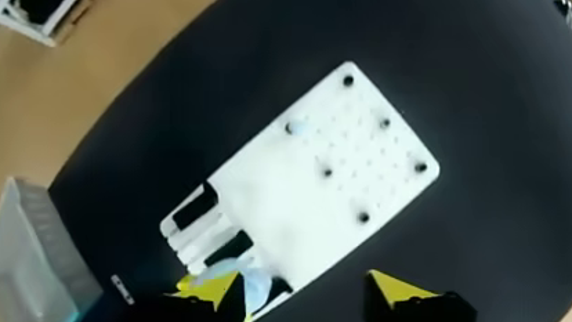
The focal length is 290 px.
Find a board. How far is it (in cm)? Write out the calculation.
Location: (307, 180)
Opposite edges: (250, 140), (347, 253)
Apparent span = √((347 - 250)² + (253 - 140)²) = 149 px
True span ≈ 16.3 cm
Distance = focal length · true span / apparent span = 290 · 16.3 / 149 = 31.7 cm
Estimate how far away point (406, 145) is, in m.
0.310
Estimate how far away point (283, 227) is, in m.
0.310
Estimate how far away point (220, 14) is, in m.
0.336
